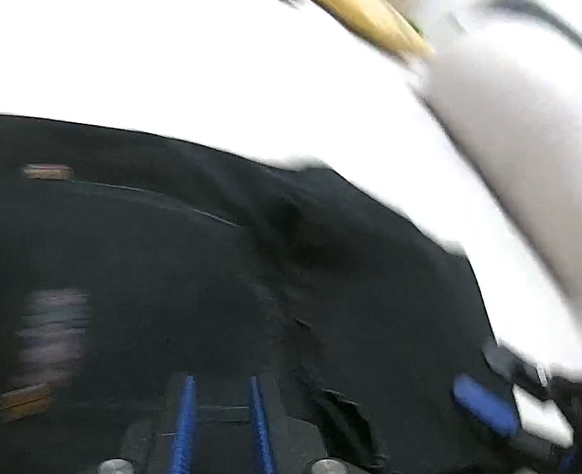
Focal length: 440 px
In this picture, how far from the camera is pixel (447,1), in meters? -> Roughly 2.838 m
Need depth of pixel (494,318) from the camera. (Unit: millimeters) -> Roughly 444 mm
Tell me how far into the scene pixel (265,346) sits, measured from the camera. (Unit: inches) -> Roughly 8.3 in
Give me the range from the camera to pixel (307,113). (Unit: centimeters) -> Roughly 49.6 cm
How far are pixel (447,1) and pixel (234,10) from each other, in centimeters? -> Roughly 291.3 cm
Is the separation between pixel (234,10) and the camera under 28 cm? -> No
